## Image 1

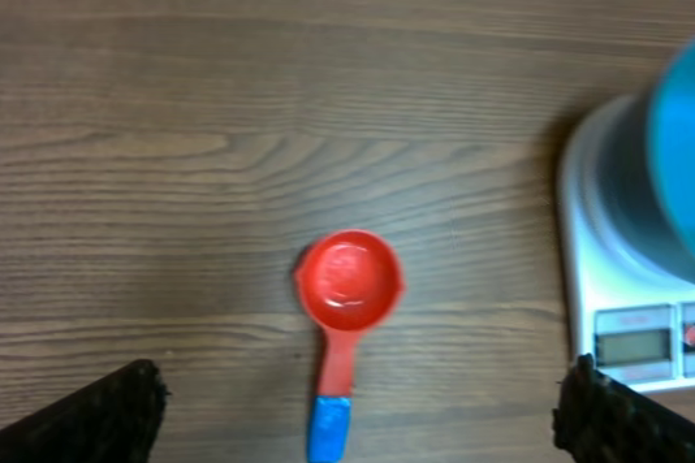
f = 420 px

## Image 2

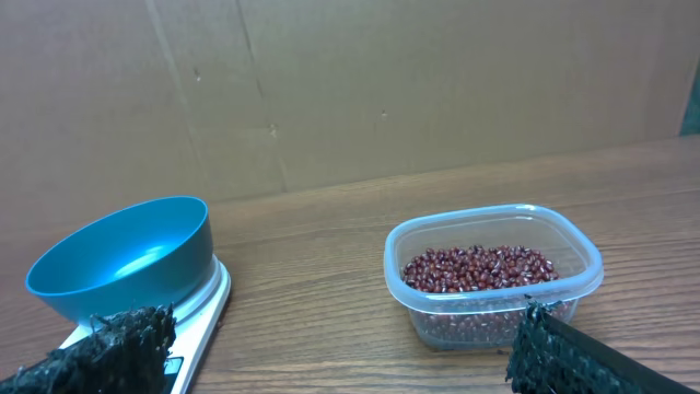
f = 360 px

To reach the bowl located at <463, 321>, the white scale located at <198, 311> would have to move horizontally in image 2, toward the right.
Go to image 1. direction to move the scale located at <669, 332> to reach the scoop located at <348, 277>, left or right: left
